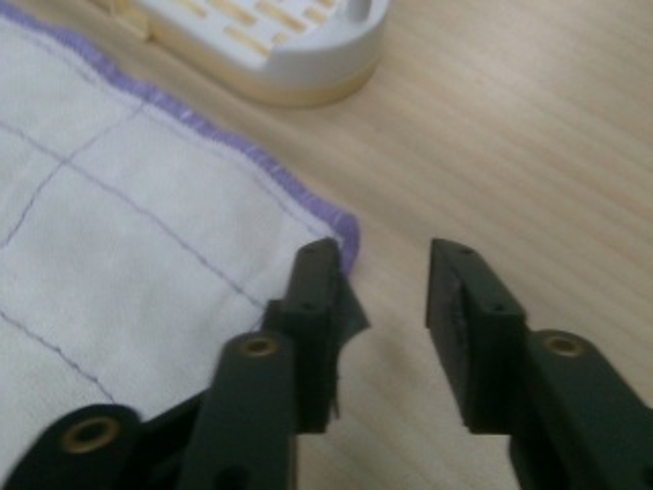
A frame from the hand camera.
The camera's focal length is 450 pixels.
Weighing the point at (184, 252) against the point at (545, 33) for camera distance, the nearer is the point at (184, 252).
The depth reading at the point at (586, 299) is 5.5 inches.
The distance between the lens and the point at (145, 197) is 5.8 inches.
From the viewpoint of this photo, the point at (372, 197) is 5.9 inches away.
